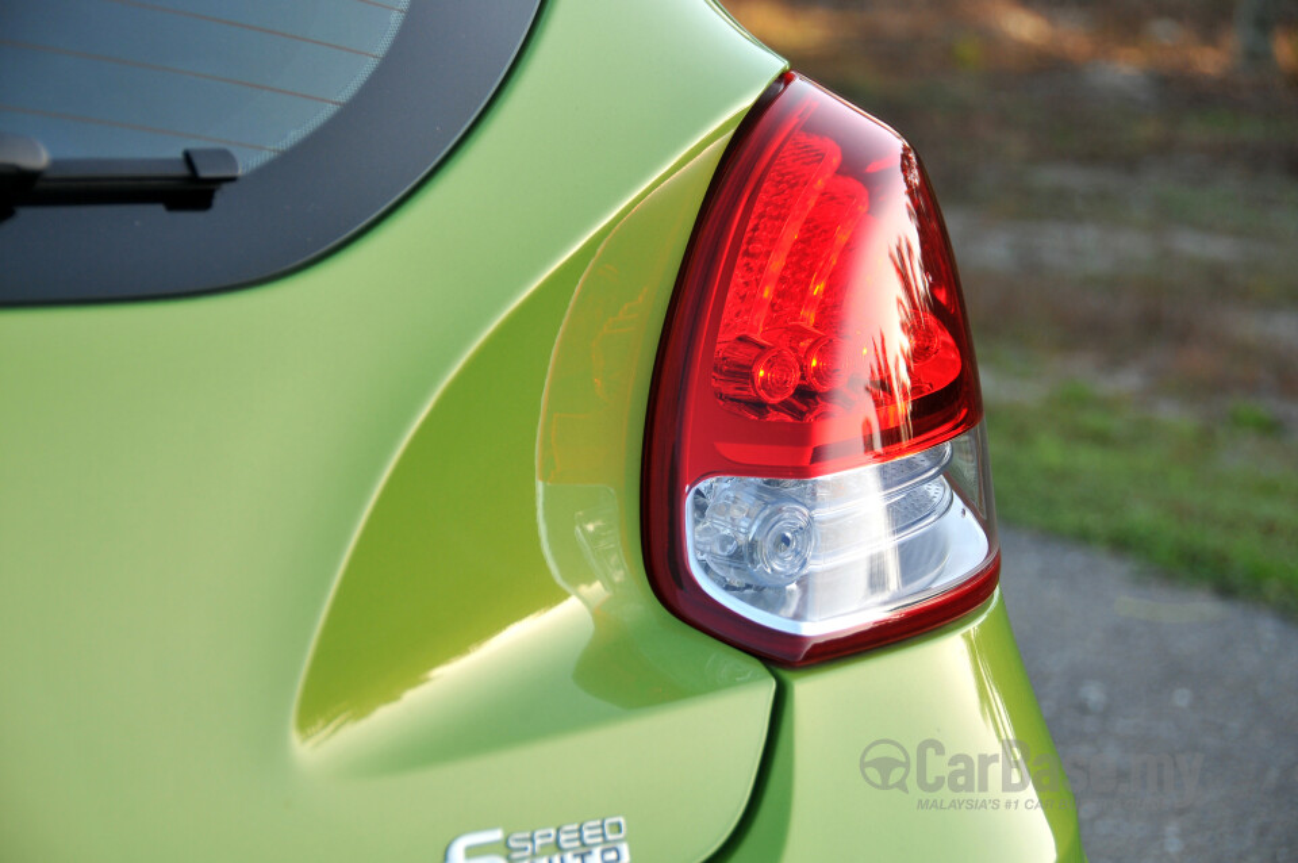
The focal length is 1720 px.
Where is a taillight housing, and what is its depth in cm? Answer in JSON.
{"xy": [817, 398], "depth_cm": 114.0}
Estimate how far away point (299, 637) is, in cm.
105.6
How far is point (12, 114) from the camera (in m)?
1.086
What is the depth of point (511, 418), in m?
1.107
